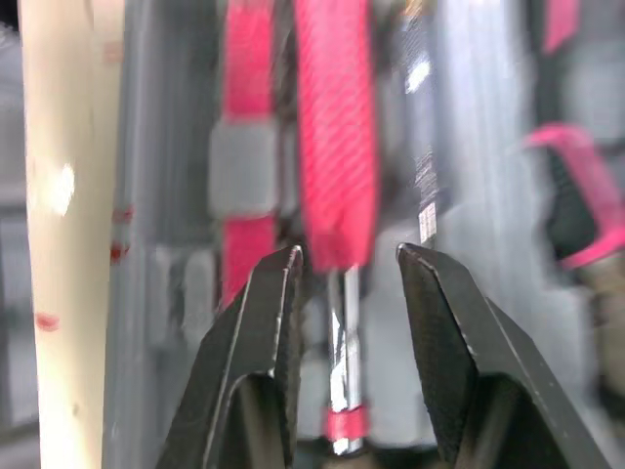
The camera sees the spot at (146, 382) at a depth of 11.7 cm.
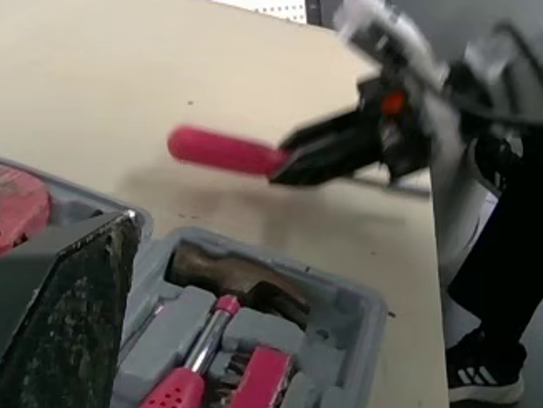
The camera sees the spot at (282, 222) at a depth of 39.2 cm.
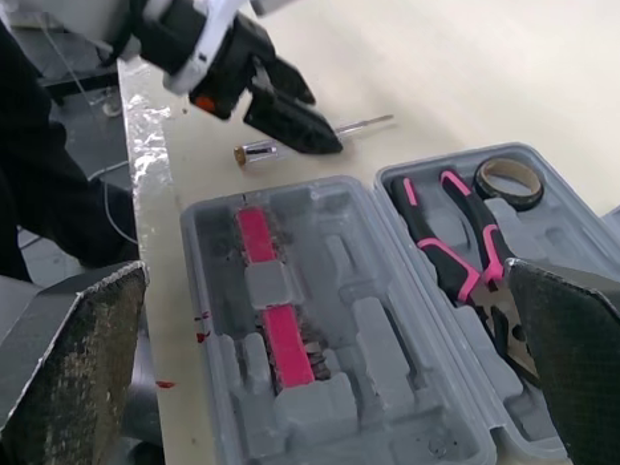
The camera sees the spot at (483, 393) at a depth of 24.2 cm.
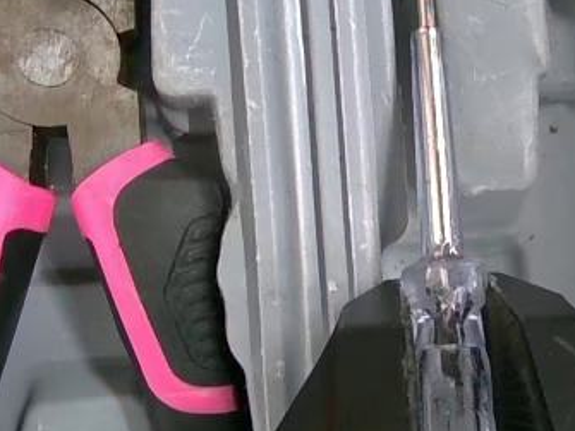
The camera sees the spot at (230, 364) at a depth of 10.4 cm.
